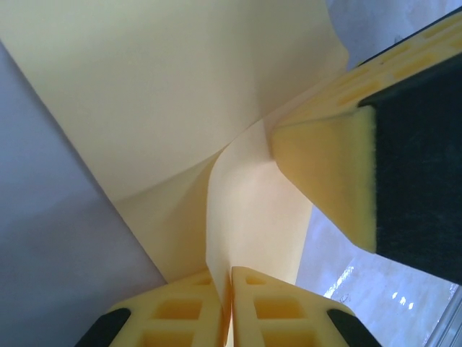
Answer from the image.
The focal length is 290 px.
Does the paper at <180, 94> lie left or right of the jaws?
a. left b. right
a
As viewed from the wrist camera, by how much is the paper at <180, 94> above or below the gripper's line?
a. 0.06 m up b. 0.06 m down
a
How far does the paper at <180, 94> lie from the point of view of this shot?
a. 0.13 m b. 0.08 m c. 0.23 m d. 0.04 m
b
